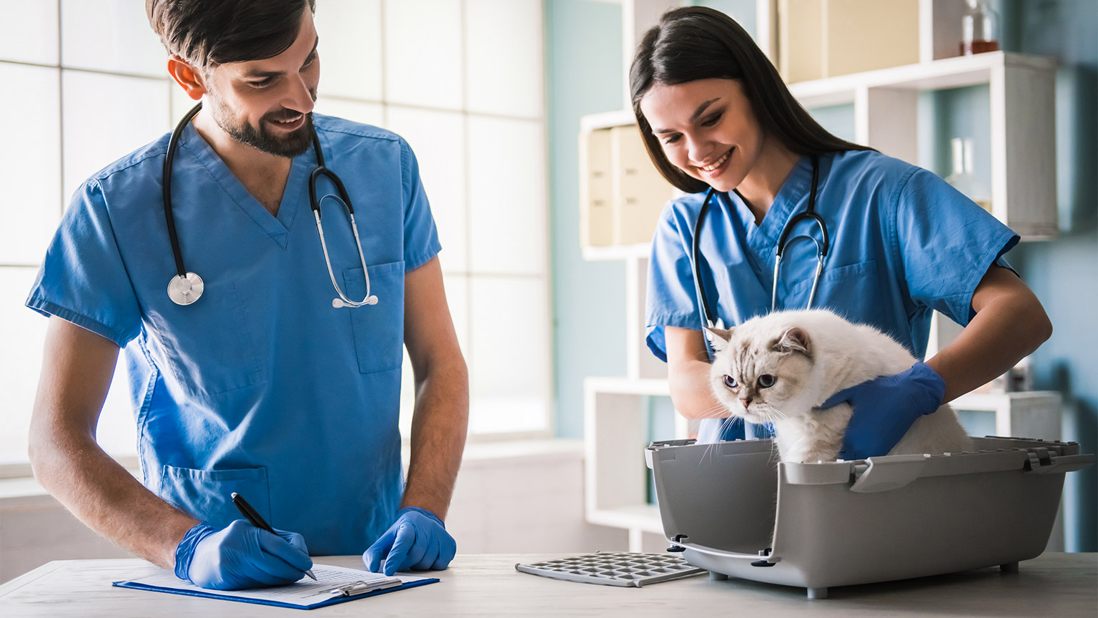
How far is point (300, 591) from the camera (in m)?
1.159
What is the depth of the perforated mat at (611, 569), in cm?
122.5
